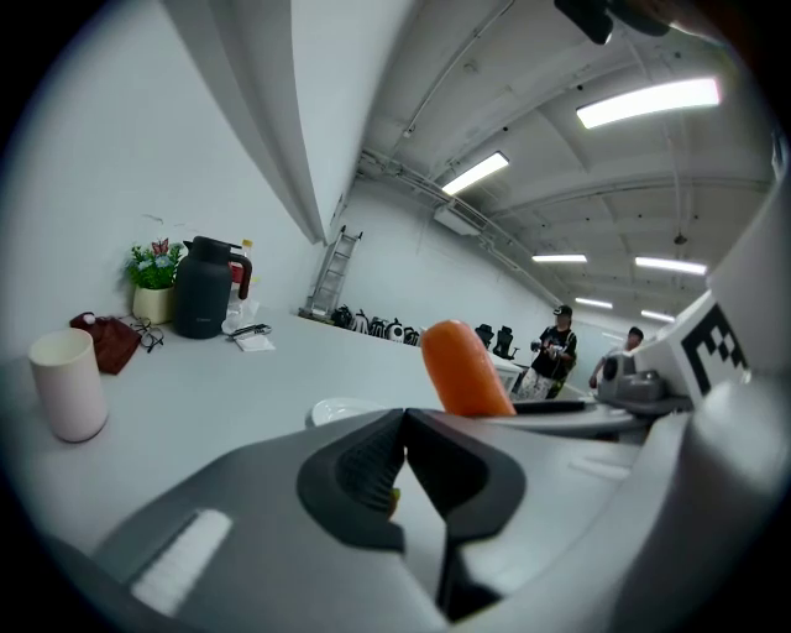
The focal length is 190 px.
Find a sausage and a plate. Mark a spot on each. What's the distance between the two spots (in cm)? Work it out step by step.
Sausage: at (465, 367), depth ≈ 11.2 cm
Plate: at (351, 409), depth ≈ 30.3 cm
Difference in the image plane ≈ 18.1 cm
Depth difference = 30.3 - 11.2 = 19.1 cm
Straight-line distance = √(difference in the image plane² + depth difference²) = √(18.1² + 19.1²) = 26.3 cm
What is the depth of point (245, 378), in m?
0.272
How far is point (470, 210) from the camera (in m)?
3.117
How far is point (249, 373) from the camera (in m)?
0.289
